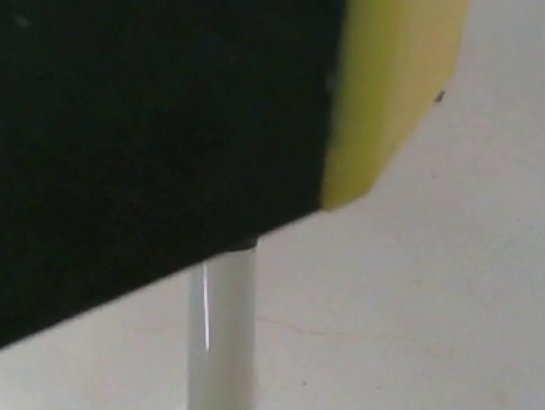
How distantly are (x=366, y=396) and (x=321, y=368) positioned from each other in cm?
1.6

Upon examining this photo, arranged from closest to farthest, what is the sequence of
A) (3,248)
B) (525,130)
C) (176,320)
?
1. (3,248)
2. (525,130)
3. (176,320)

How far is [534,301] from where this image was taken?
17.5 centimetres

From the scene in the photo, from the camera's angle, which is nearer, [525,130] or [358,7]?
[358,7]

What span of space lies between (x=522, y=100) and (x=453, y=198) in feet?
0.105

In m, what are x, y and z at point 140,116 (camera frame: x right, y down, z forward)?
(-0.009, -0.006, 0.042)

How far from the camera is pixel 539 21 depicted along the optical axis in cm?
18.0

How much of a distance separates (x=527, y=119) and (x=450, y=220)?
0.034 metres

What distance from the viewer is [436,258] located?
18.5 centimetres

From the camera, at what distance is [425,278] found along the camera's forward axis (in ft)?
0.609

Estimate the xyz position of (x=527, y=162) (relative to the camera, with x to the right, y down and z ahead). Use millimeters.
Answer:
(70, -11, 179)

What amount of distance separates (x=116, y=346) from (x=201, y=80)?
198mm

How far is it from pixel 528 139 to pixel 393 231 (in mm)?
44

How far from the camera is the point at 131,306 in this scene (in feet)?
0.726

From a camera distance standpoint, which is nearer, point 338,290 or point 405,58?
point 405,58

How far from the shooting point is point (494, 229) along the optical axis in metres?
0.180

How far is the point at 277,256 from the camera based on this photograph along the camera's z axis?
0.664ft

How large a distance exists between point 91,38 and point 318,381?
172mm

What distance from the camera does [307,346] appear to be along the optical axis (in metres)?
0.197

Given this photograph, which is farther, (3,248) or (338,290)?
(338,290)

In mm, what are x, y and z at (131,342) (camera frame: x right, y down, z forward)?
(-52, 51, 220)

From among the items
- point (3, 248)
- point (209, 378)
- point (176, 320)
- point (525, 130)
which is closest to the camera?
point (3, 248)

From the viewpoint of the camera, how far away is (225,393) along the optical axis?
80 mm
